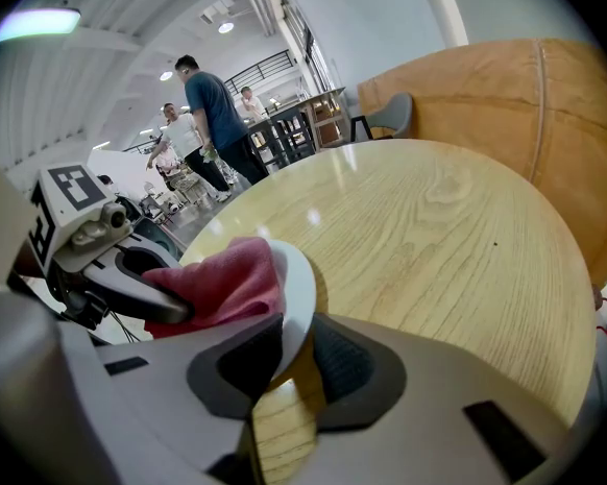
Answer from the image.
further back: the point at (344, 262) or the point at (335, 160): point at (335, 160)
the point at (291, 341) camera depth (cm): 10.9
the point at (166, 299) distance from lens (cm): 10.6
lens-to-point at (397, 158) distance (cm): 23.5
the point at (422, 137) depth estimate (cm): 71.9
estimated depth of the point at (260, 321) (cm): 9.4
